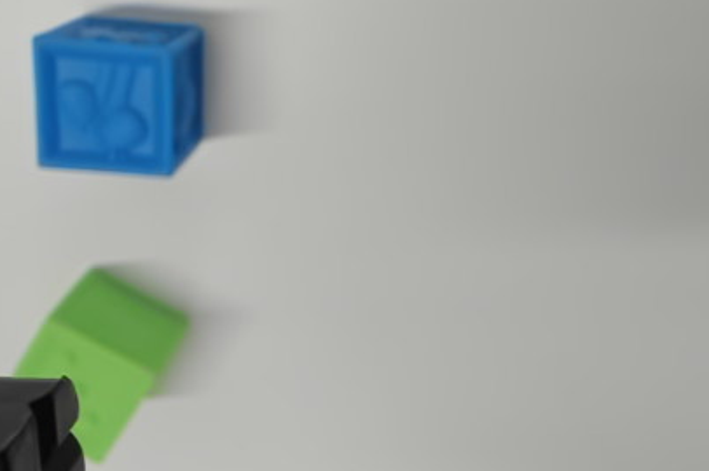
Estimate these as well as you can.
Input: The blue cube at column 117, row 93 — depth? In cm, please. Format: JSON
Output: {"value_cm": 36}
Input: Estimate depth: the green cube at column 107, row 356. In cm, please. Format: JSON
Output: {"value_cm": 39}
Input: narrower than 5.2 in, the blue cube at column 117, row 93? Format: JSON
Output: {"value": true}
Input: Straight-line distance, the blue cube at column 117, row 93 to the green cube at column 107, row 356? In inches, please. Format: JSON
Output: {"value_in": 5}
